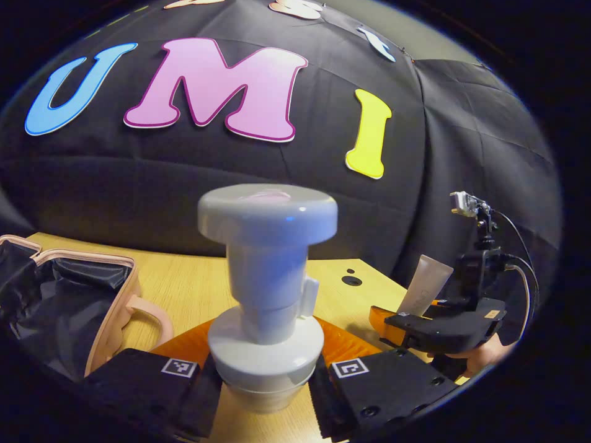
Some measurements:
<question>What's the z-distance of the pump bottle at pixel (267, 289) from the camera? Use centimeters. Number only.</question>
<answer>6.0</answer>
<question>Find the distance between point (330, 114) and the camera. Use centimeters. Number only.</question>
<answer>41.7</answer>
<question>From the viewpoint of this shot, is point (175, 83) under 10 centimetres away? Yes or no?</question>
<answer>no</answer>
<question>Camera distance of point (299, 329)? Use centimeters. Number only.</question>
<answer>8.5</answer>
